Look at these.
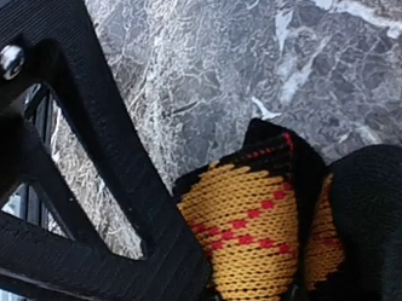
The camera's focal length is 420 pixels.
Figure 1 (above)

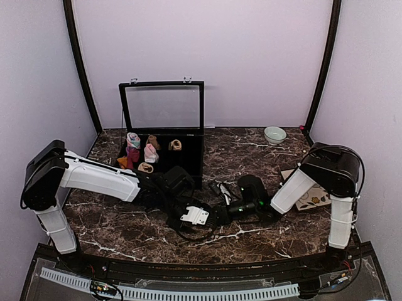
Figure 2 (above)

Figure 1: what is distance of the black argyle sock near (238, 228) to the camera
That's 3.5 in.

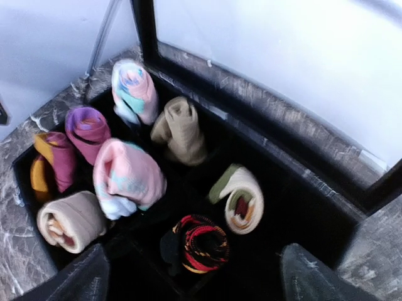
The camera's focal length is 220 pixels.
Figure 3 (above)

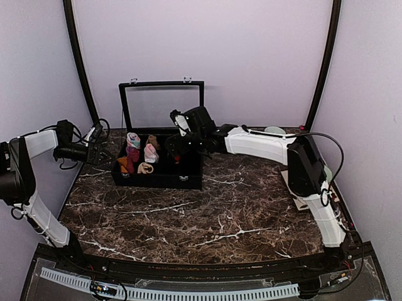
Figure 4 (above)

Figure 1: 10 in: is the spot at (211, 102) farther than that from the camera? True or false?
False

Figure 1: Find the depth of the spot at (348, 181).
Close to 3.7 in.

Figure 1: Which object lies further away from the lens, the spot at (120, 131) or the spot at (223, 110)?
It would be the spot at (223, 110).

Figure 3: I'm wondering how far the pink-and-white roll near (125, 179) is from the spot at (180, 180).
Somewhere around 2.6 in.

